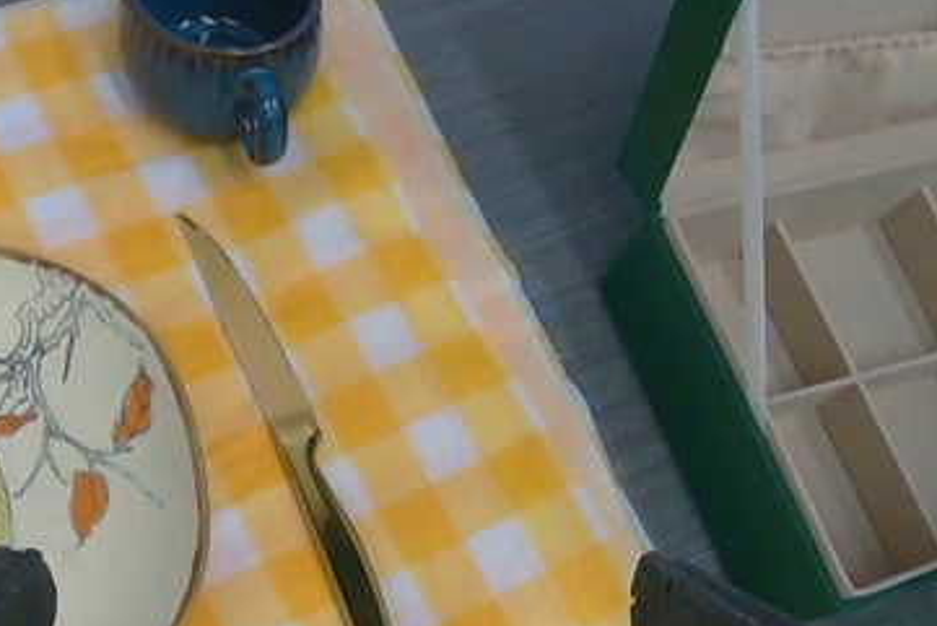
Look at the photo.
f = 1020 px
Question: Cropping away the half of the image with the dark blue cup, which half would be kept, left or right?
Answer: right

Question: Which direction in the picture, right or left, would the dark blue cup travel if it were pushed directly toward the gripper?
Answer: right

